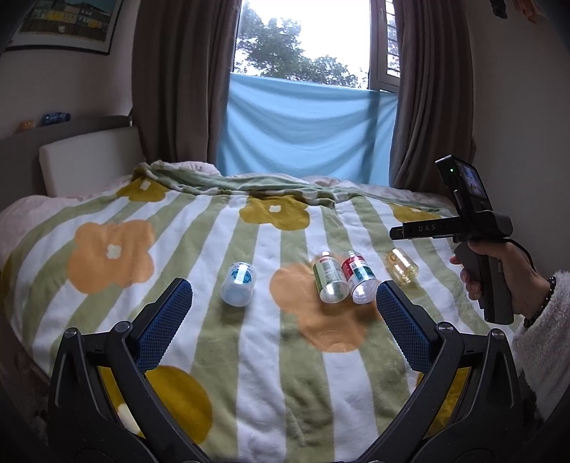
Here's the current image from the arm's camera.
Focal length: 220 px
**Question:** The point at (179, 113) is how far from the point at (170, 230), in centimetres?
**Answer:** 70.7 cm

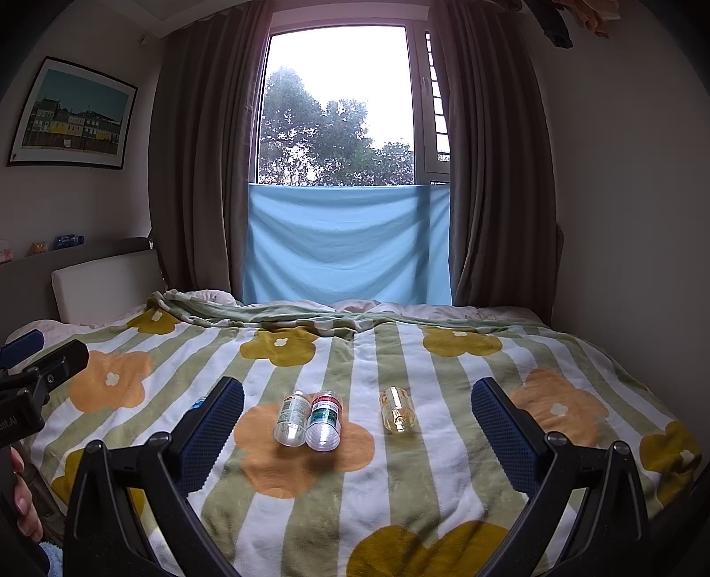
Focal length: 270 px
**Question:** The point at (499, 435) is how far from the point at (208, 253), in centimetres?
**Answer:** 131.3 cm

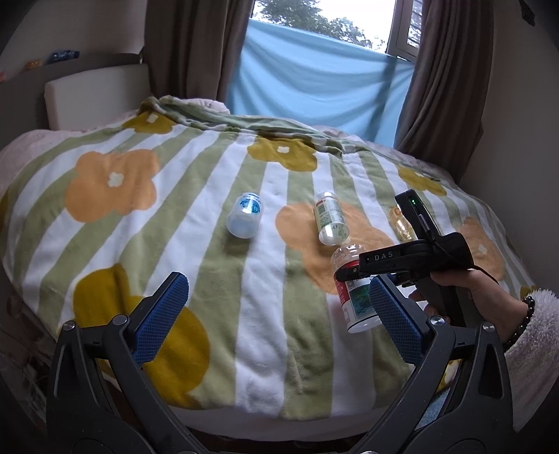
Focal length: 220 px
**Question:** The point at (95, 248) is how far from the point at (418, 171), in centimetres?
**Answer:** 115.6 cm

